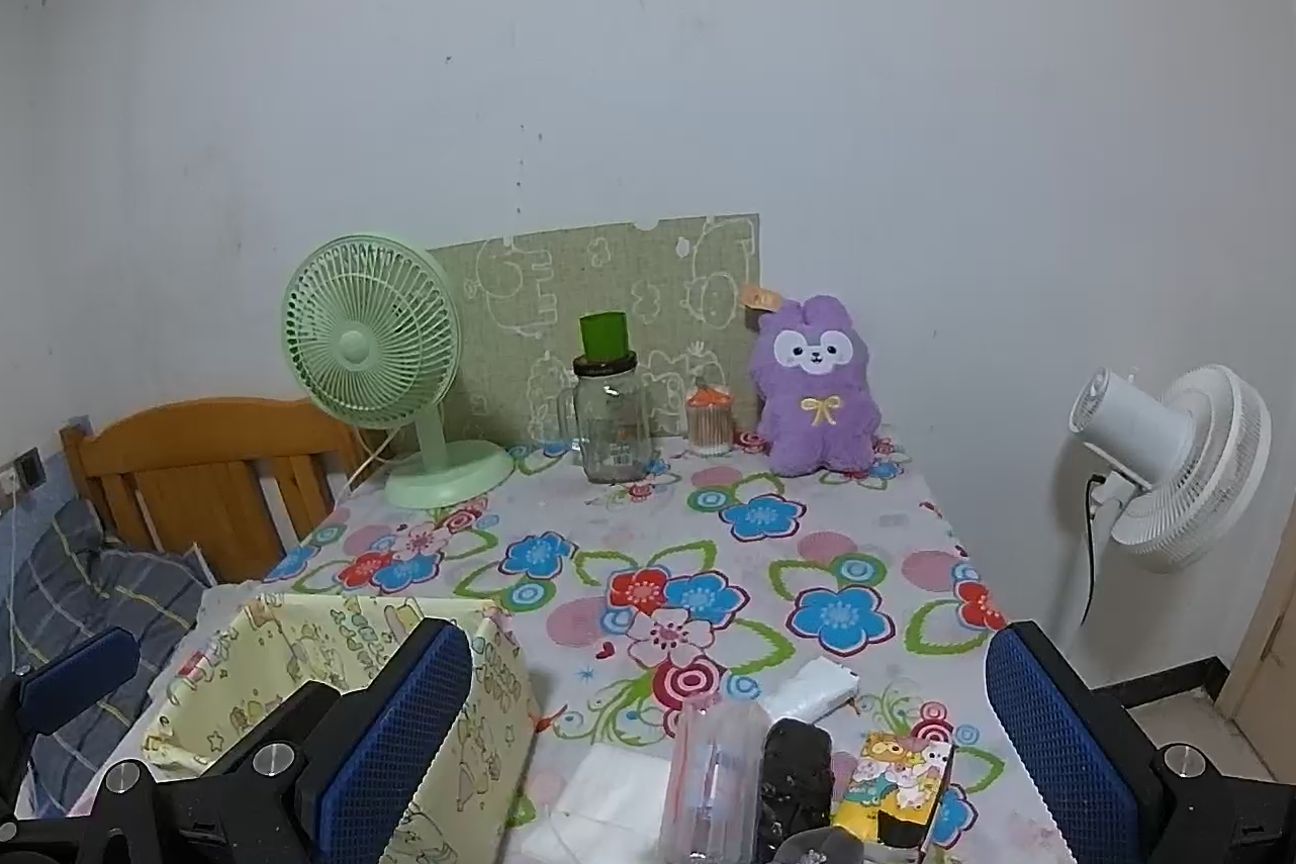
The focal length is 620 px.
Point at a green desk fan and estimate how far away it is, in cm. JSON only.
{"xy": [369, 310], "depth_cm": 54.4}
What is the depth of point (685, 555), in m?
0.56
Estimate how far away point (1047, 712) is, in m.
0.08
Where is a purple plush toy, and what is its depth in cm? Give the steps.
Position in the image: (808, 365)
Edge pixels: (761, 394), (865, 379)
Size in the image = √((865 - 761)² + (394 - 379)²) = 105 px
Actual size ≈ 12.2 cm
Distance from the camera = focal length × actual size / size in the image = 620 × 12.2 / 105 = 72.0 cm
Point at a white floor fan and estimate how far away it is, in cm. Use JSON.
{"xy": [1184, 456], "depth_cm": 62.8}
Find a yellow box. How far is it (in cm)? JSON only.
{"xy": [285, 643], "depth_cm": 34.5}
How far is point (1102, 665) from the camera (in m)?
1.04
